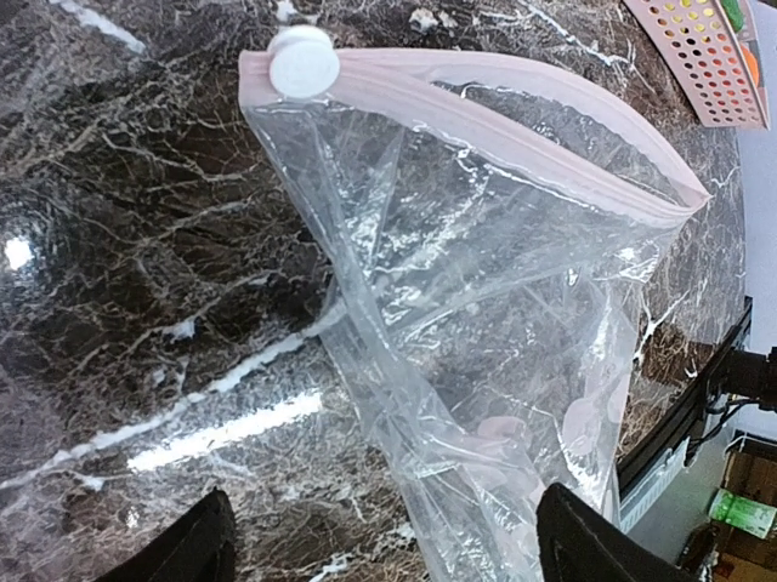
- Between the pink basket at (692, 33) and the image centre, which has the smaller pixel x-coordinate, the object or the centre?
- The centre.
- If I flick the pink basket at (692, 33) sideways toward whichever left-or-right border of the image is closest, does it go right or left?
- Right.
